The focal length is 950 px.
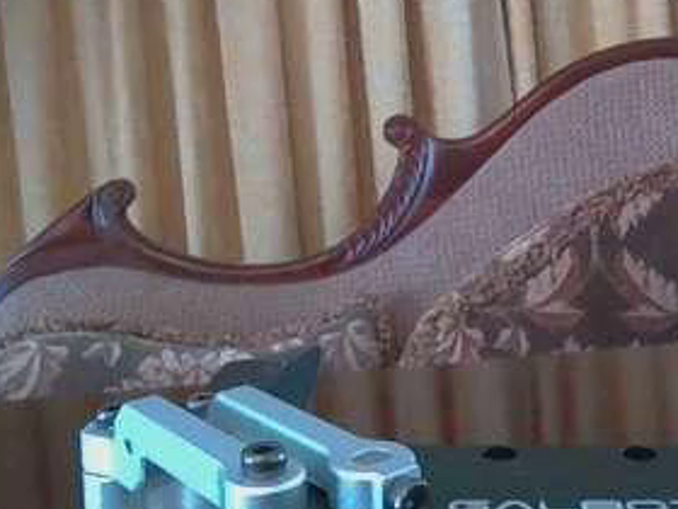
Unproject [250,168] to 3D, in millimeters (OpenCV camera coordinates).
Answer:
(-209, -215, 2381)

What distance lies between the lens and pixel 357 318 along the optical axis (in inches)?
66.59

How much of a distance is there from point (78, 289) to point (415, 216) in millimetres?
631

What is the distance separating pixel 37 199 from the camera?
8.126 feet

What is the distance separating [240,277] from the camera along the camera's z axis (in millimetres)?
1850

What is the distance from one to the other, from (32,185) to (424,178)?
3.668 ft

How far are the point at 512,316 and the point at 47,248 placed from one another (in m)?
0.92

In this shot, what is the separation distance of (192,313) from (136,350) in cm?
15.5

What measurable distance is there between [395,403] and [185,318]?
1.25 meters

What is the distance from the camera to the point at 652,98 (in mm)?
1688

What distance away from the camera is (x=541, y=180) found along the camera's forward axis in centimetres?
172.2

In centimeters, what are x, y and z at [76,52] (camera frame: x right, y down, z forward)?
(-63.6, -50.3, 242.2)

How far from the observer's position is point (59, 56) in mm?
2424

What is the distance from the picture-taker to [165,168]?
2424 mm

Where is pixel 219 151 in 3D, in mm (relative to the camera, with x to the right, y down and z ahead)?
(-287, -259, 2404)

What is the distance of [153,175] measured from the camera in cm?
242.2

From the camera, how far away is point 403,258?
1.80 meters

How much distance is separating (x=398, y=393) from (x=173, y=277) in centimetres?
133.6
